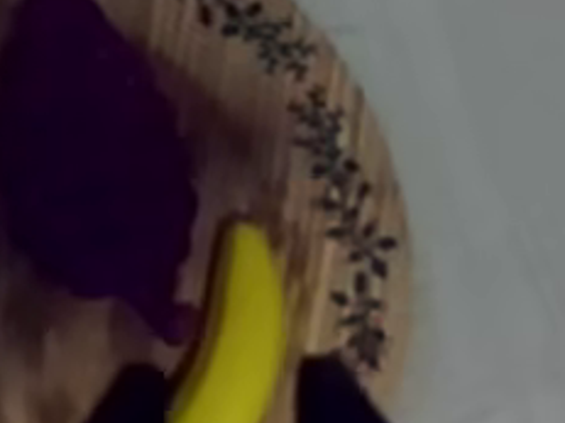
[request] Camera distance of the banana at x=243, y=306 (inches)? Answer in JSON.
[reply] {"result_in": 12.8}
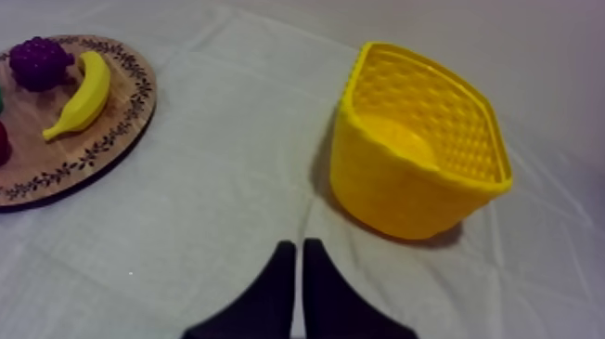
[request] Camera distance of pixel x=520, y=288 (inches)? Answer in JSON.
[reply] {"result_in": 13.6}
